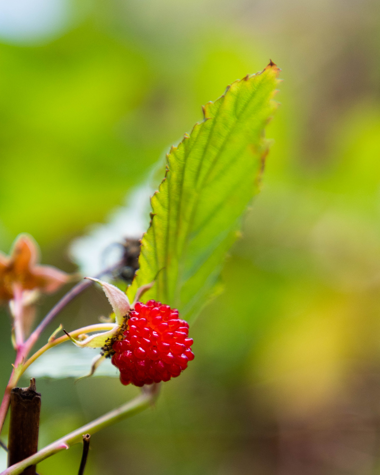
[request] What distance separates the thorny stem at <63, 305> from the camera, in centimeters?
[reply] Approximately 11.8 centimeters.
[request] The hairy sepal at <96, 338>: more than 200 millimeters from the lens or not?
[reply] No.
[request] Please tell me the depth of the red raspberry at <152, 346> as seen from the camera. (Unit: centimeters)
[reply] It's roughly 10.1 centimeters from the lens.
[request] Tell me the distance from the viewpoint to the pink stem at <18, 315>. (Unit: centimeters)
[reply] The camera is 11.7 centimeters from the pink stem at <18, 315>.
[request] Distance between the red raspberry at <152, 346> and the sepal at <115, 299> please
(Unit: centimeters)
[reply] 1.0 centimeters
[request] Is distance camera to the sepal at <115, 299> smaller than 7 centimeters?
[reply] No.
